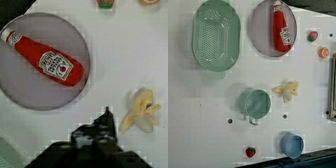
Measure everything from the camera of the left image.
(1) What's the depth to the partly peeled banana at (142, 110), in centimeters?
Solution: 54 centimeters.
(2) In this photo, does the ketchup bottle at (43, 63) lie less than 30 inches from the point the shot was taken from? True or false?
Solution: True.
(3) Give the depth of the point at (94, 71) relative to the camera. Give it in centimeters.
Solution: 56 centimeters.
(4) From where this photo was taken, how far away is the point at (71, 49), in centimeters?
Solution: 56 centimeters.
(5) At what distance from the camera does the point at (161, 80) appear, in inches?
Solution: 22 inches.
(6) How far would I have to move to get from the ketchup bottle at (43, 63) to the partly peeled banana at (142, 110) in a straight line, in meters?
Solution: 0.27 meters.
